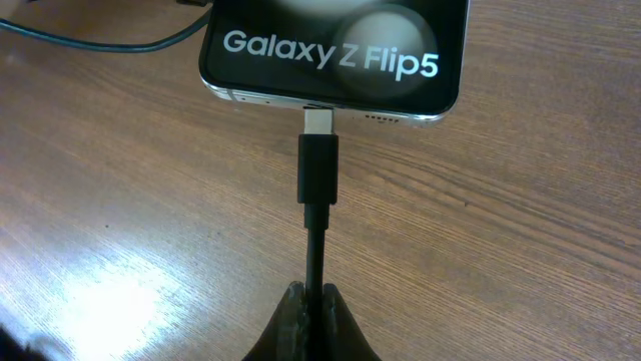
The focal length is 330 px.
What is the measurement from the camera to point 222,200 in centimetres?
34.4

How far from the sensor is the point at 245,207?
33.3cm

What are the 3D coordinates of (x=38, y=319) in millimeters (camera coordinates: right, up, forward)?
(-319, -159, 368)

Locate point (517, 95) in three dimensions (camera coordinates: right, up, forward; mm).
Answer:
(178, 75, 287)

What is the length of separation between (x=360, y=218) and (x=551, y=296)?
0.504 ft

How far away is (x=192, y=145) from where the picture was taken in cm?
38.0

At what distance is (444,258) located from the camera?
0.865 feet

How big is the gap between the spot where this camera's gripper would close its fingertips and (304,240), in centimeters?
21.0

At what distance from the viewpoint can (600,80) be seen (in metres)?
0.27

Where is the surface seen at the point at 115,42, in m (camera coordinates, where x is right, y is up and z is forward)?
(-0.308, 0.208, 0.490)

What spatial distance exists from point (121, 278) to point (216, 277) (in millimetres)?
120

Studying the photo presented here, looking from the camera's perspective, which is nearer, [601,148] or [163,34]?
[601,148]

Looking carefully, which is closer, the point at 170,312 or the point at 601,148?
the point at 601,148

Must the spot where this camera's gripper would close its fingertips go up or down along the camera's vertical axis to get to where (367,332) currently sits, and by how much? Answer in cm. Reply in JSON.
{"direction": "down", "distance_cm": 8.9}

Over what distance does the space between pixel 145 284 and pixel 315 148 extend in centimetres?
33.2

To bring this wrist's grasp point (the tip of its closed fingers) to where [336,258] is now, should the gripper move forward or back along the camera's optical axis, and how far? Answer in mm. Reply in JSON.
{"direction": "forward", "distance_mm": 195}

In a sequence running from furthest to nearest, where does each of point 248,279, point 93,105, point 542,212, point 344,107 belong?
point 93,105
point 248,279
point 542,212
point 344,107

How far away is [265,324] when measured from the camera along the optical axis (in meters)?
0.29

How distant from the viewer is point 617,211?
0.783 feet

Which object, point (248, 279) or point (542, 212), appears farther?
point (248, 279)

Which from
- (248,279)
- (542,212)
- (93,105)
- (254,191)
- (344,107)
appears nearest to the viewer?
(344,107)

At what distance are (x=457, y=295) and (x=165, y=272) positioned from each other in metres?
0.28

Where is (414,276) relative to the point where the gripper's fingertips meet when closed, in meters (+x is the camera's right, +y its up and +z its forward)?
(0.079, -0.044, 0.171)

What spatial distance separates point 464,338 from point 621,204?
6.05 inches

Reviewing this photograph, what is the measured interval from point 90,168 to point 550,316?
511mm

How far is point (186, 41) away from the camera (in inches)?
17.42

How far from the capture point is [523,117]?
28.0 centimetres
